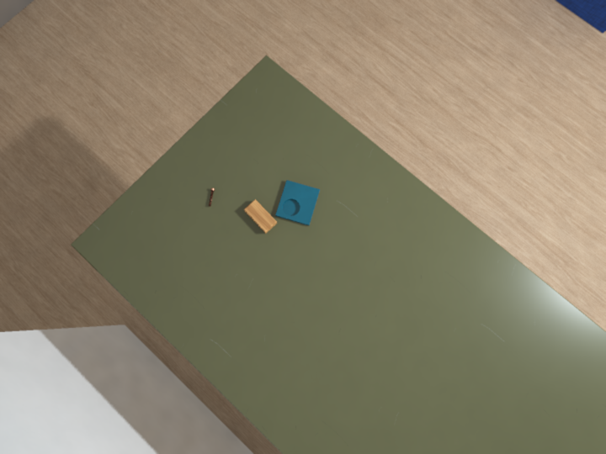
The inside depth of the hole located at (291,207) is 0.7 cm.
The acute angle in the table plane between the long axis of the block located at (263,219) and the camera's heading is 45 degrees.
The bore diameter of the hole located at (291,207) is 3.4 cm.
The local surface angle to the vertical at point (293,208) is 89 degrees.
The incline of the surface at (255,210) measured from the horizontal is 0 degrees.
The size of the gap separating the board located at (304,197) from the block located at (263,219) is 0.7 cm.
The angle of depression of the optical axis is 78 degrees.
